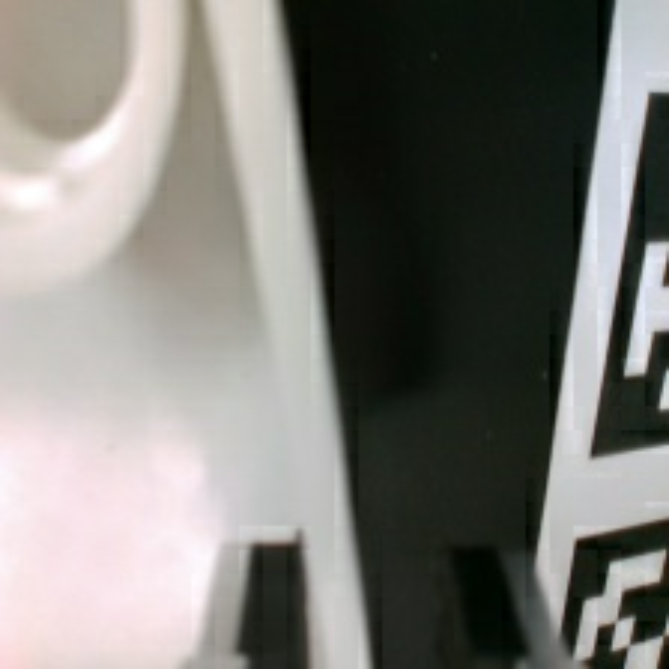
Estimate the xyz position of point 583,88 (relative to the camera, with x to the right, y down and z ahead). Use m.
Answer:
(0.048, -0.027, 0.094)

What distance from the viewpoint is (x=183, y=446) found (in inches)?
3.68

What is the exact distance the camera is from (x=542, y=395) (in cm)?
10.9

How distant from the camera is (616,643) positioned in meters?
0.133

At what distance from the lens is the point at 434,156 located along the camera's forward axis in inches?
3.56

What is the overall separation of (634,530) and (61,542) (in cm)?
13.6

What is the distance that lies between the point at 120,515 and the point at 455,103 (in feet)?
0.259

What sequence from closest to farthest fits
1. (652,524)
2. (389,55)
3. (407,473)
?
(389,55)
(407,473)
(652,524)

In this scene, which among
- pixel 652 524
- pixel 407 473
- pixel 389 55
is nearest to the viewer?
pixel 389 55

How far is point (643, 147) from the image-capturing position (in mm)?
100

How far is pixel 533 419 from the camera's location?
0.110 meters

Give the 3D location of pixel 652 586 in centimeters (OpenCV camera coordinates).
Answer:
(8.7, 4.0, 13.2)

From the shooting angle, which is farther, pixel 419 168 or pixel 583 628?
pixel 583 628

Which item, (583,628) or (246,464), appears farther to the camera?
(583,628)

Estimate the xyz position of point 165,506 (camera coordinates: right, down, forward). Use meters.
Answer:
(-0.035, 0.020, 0.095)

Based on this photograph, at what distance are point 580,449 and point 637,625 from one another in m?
0.045

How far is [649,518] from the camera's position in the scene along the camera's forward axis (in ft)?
0.411

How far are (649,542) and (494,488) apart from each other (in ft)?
0.166

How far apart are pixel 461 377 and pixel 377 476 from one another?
0.87 inches

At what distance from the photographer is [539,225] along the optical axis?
99mm

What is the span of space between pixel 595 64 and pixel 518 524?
61mm

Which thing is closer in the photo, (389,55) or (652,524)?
(389,55)

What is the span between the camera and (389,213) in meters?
0.091
